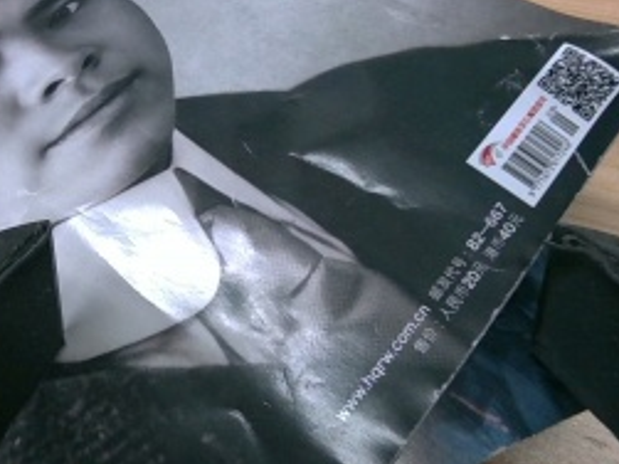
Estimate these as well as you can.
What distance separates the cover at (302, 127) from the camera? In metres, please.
0.112 metres.
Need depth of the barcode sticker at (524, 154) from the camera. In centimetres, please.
10.3 centimetres.
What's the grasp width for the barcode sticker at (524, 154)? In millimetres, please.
14 millimetres.
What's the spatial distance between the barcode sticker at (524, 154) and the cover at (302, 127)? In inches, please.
1.7 inches.
